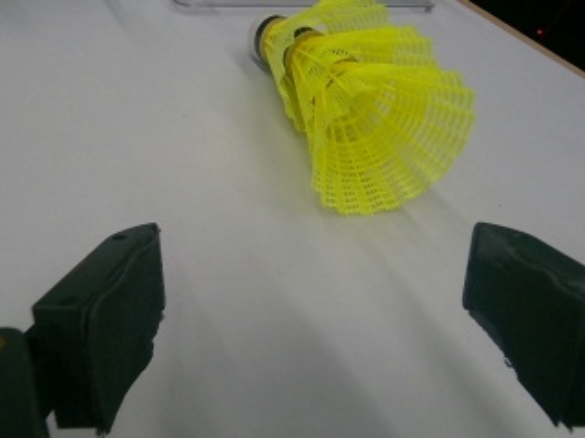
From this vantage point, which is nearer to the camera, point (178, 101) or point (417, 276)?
point (417, 276)

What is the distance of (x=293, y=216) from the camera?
0.16 m

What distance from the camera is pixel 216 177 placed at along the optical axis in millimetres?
164

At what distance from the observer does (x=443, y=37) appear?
0.34m

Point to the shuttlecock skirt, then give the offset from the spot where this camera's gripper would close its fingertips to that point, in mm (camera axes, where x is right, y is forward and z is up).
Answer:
(377,128), offset (32, 64, 46)

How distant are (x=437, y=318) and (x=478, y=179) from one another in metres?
0.10

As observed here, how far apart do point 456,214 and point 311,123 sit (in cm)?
8.3

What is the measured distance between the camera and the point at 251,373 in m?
0.12

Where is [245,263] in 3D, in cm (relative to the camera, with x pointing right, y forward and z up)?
(-1.7, 14.0, -1.6)

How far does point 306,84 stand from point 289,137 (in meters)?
0.04

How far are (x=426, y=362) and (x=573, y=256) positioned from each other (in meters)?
0.11

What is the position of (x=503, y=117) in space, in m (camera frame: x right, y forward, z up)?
(0.140, 0.268, 0.067)

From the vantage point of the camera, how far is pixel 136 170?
0.510 ft

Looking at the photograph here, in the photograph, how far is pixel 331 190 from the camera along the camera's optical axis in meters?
0.16

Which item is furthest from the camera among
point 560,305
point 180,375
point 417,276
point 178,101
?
point 178,101

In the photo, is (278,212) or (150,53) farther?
(150,53)

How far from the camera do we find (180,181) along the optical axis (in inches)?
6.19

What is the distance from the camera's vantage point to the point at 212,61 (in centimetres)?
22.3
